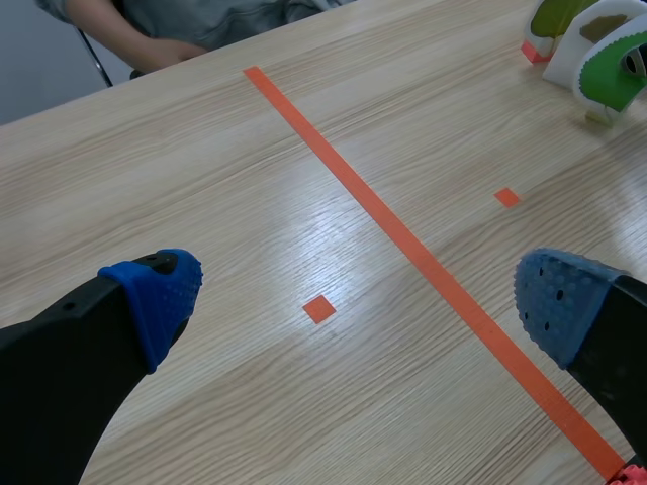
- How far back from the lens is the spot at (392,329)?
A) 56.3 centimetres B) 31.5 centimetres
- B
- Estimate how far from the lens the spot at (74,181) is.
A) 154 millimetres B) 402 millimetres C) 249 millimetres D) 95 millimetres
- B
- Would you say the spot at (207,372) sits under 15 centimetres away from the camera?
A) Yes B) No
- B
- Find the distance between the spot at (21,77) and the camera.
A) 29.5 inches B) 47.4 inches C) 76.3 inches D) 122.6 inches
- A
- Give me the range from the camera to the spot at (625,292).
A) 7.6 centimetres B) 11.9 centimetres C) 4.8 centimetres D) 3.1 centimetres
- A
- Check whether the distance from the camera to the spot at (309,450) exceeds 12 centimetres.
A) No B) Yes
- B
